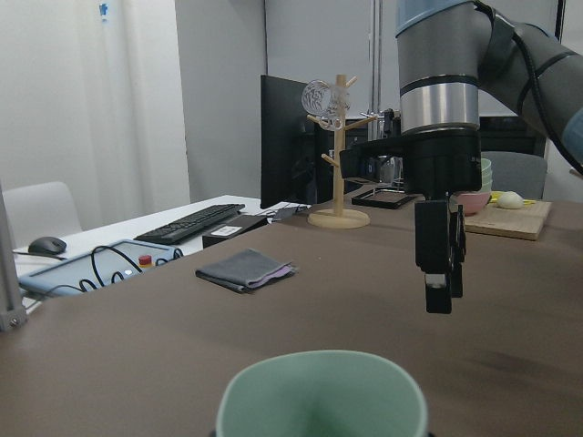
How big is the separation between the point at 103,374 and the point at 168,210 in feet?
4.13

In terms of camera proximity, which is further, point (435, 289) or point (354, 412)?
point (435, 289)

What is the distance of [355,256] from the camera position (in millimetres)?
782

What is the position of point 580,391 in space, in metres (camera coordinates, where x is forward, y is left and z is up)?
(0.398, -0.273, -0.161)

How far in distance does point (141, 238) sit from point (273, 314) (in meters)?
0.77

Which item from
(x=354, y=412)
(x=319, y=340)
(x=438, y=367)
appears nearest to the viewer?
(x=354, y=412)

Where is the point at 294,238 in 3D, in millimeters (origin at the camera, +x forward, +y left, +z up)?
(899, -6, -36)

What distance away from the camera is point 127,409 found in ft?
1.28

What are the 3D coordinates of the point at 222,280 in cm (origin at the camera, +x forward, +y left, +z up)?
(66.8, 10.9, -9.4)

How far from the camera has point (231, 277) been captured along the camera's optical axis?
2.198ft

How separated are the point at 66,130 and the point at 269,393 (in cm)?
267.9

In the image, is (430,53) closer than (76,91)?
Yes

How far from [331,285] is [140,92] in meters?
2.17

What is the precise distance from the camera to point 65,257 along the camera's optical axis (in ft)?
3.67

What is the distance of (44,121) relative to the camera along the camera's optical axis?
234.7 cm

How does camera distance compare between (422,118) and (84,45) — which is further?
(84,45)

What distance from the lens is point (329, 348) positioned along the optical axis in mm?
482

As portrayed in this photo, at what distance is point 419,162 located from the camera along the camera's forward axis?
0.39m

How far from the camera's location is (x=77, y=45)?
242.6 cm

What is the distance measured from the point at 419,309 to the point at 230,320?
0.25m

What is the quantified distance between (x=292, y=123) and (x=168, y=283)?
0.61 m

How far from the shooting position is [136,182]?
8.638ft

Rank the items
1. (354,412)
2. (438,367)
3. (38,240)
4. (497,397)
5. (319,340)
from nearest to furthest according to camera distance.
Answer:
(354,412)
(497,397)
(438,367)
(319,340)
(38,240)
